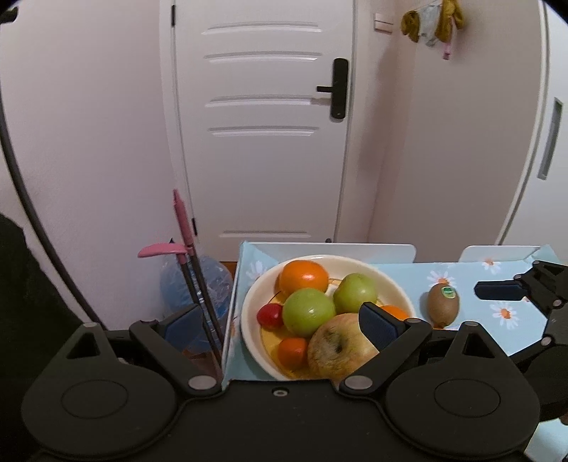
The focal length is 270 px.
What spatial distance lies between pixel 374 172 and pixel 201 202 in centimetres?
87.6

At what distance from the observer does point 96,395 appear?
46mm

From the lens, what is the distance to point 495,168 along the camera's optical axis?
0.45 meters

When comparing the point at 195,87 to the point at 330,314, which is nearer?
the point at 330,314

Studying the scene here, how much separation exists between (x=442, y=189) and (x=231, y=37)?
989 mm

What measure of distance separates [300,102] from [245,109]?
0.24 meters

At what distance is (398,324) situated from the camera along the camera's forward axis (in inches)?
3.97

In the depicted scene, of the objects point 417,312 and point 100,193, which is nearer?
point 417,312

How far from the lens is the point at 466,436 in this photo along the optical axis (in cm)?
3.4

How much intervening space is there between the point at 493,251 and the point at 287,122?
0.95 m

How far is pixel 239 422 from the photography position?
0.156 feet

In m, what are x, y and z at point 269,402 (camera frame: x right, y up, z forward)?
(-0.003, -0.037, 0.055)

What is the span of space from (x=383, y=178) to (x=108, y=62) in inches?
48.07

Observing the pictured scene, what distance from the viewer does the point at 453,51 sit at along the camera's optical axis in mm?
477

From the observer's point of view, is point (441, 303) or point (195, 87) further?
point (195, 87)

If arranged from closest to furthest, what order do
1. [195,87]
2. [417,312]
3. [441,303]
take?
[441,303], [417,312], [195,87]

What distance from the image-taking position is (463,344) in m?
0.07

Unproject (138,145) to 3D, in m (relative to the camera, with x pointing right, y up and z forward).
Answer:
(-0.524, 0.369, 0.823)

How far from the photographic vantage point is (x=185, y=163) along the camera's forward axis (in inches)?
45.72

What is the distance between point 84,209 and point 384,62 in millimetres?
1228

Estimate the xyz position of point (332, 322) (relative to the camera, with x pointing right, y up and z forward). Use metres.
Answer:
(0.045, -0.067, 0.224)

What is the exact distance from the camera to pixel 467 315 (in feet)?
1.01

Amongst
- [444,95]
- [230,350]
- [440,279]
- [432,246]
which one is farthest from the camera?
[432,246]
